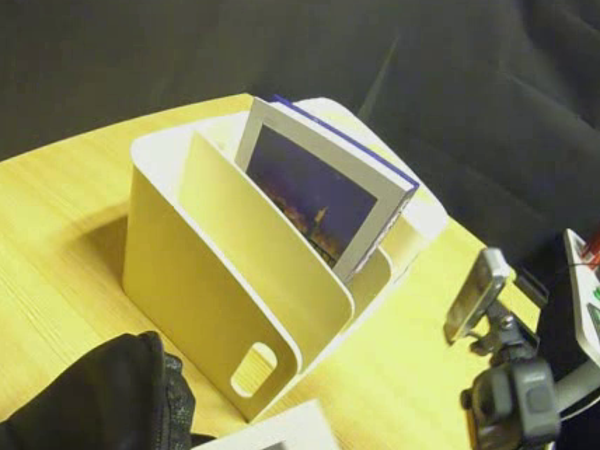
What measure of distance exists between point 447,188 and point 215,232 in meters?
0.91

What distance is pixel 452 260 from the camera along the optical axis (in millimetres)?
813

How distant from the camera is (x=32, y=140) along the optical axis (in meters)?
0.58

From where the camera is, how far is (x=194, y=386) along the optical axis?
405 mm

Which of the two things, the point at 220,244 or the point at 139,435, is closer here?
the point at 139,435

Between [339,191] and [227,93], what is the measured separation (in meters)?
0.57

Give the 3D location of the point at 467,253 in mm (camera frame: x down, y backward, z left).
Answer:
(40, -864, -340)

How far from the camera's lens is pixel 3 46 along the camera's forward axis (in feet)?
1.38

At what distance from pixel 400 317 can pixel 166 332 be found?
0.34 m

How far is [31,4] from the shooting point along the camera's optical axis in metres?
0.41

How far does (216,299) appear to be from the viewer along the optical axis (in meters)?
0.36

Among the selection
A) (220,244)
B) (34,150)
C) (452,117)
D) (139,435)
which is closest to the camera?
(139,435)

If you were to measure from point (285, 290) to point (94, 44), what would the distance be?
0.45 m

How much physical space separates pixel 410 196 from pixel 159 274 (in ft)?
0.80

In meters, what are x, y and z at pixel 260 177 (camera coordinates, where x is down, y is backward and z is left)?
(-0.054, -0.456, 0.038)

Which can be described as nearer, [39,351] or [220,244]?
[39,351]

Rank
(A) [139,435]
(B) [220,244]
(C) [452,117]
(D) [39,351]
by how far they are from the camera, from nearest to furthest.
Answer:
(A) [139,435], (D) [39,351], (B) [220,244], (C) [452,117]

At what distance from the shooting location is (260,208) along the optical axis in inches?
16.33

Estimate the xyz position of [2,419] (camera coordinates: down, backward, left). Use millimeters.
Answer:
(189, -290, 254)

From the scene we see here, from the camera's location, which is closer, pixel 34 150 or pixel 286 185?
pixel 286 185

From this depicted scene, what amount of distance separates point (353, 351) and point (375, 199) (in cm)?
24.3

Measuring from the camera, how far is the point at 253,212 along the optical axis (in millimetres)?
424

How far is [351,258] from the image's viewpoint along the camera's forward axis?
1.370 feet
